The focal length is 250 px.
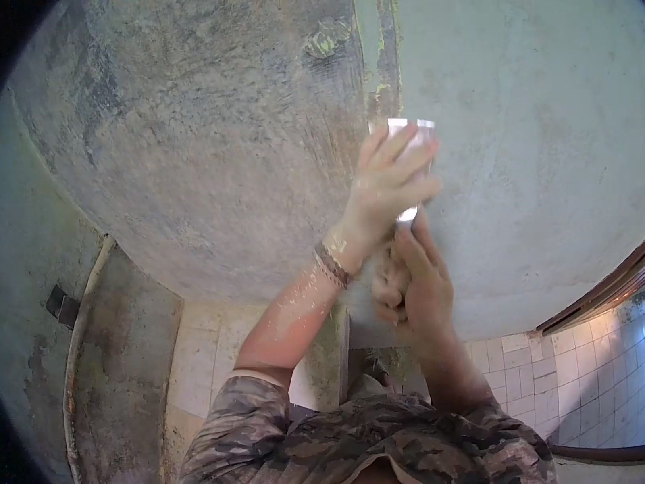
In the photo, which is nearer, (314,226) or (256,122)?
(256,122)

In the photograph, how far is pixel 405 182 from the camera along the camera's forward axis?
22.6 centimetres

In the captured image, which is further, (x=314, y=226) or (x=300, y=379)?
(x=300, y=379)

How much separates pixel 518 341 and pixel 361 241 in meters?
1.52

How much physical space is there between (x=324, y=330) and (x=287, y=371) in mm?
392

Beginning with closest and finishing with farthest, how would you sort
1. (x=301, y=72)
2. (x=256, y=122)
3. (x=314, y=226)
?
(x=301, y=72) < (x=256, y=122) < (x=314, y=226)

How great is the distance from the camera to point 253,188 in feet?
1.12

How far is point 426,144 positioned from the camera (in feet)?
0.73

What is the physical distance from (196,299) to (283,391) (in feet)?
2.28

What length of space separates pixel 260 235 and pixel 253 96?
255 millimetres

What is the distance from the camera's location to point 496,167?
0.26 m

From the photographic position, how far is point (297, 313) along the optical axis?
0.29 metres

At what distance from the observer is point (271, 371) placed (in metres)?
0.28

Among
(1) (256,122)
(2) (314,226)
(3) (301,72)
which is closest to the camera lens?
(3) (301,72)

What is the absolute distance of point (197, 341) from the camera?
0.72m

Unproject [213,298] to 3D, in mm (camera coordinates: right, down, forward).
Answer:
(-369, 186, 764)

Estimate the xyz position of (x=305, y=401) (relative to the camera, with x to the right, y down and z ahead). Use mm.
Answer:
(-55, 419, 560)

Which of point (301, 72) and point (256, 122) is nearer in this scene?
point (301, 72)

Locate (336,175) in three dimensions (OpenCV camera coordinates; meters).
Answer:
(0.017, -0.085, 0.311)

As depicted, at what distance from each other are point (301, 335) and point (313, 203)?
183 mm

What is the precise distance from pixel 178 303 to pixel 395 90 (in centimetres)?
89.5

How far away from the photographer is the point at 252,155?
0.962 feet

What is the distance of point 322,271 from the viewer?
0.28 metres
